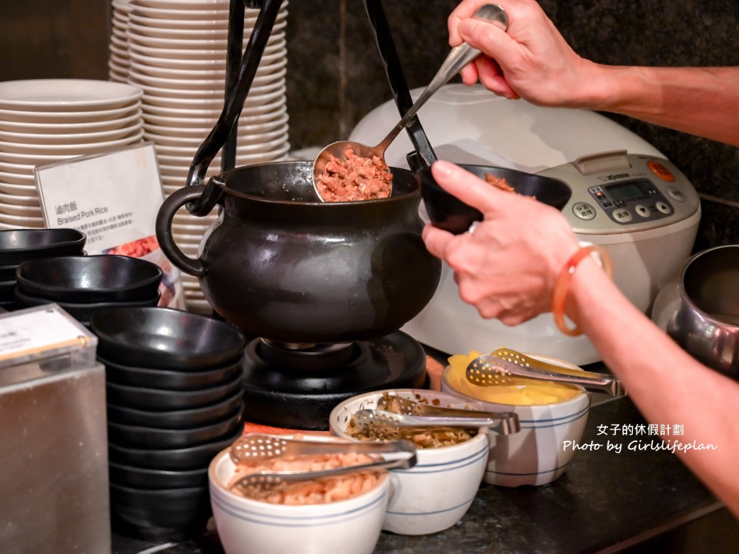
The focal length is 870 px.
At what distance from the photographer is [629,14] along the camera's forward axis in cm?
162

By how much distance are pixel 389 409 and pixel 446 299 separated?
40cm

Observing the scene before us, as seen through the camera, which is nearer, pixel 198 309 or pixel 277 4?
pixel 277 4

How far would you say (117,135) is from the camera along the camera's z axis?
1.42m

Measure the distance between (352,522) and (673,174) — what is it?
3.07ft

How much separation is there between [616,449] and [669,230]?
39cm

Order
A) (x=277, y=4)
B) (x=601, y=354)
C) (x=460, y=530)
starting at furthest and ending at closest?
1. (x=277, y=4)
2. (x=460, y=530)
3. (x=601, y=354)

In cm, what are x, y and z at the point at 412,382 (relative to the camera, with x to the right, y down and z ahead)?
(6, 15, 123)

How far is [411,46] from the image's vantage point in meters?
2.03

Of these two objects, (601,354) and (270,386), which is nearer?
(601,354)

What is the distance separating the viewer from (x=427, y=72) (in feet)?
6.65

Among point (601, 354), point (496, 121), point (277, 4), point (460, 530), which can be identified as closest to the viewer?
point (601, 354)

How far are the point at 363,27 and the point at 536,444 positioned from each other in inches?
51.0

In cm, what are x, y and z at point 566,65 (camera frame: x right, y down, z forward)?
(28, -30, 122)

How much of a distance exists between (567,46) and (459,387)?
1.69 ft

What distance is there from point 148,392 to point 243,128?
79 centimetres

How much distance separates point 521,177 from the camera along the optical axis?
3.51 feet

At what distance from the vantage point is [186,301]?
155 centimetres

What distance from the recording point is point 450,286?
4.61 ft

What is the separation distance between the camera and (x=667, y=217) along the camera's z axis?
1399 millimetres

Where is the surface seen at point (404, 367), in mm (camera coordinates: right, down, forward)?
(50, 130, 1254)

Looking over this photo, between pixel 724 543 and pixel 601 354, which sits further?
pixel 724 543

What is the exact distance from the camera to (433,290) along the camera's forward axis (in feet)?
3.77
